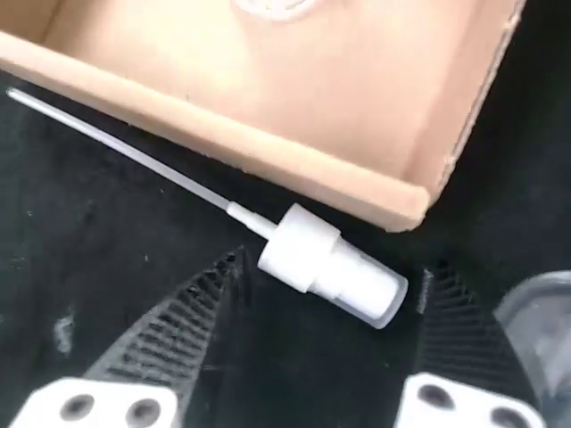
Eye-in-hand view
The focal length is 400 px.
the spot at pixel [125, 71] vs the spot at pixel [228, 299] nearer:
the spot at pixel [228, 299]
